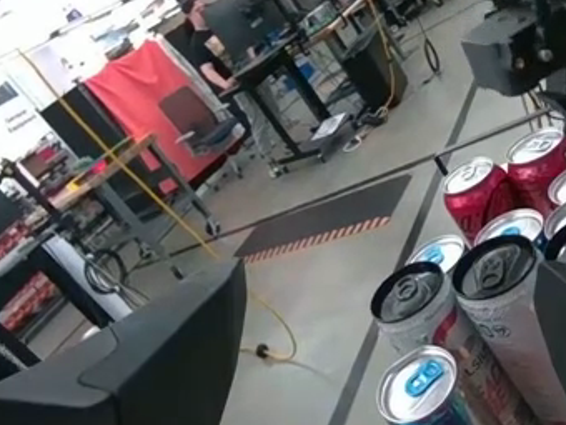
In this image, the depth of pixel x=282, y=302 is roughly 291 centimeters.
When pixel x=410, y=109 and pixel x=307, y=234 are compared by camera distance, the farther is pixel x=410, y=109.
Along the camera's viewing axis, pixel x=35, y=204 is 330 centimeters out.
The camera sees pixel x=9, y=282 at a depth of 302 centimeters.
